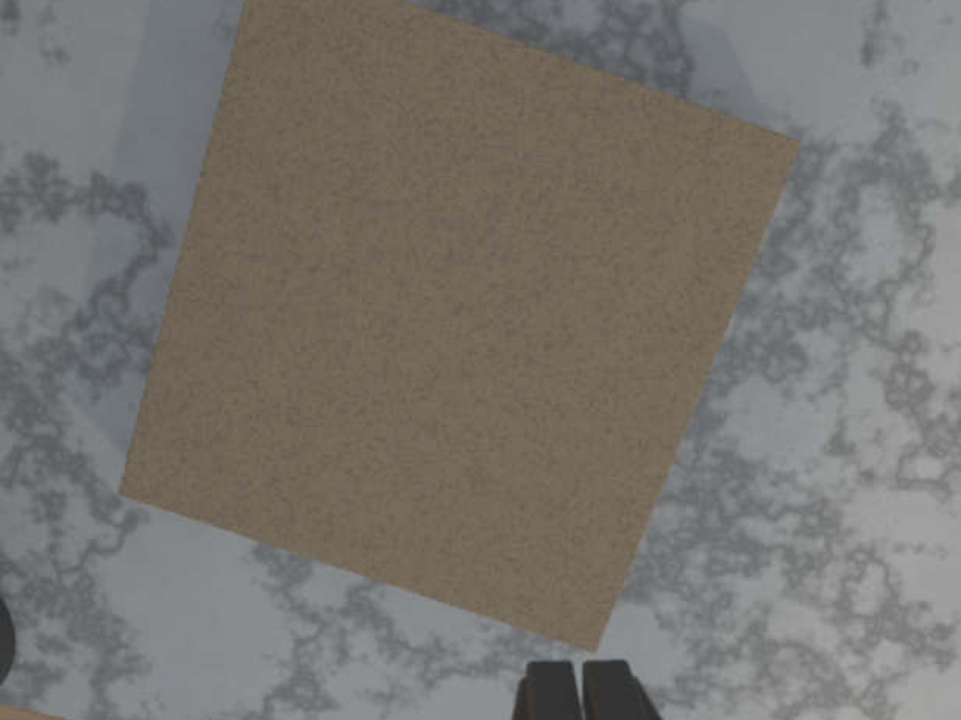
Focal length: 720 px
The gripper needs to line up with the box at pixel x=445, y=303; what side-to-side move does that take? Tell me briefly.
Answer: I'd say 0.033 m left.
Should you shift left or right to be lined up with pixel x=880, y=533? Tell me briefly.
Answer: My answer: right.
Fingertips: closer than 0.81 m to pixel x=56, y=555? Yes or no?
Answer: Yes
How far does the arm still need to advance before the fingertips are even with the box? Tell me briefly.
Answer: 0.219 m ahead.
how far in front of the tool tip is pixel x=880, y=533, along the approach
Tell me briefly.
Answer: Close to 0.239 m.
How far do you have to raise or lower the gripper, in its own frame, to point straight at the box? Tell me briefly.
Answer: 0.037 m up relative to the gripper axis.
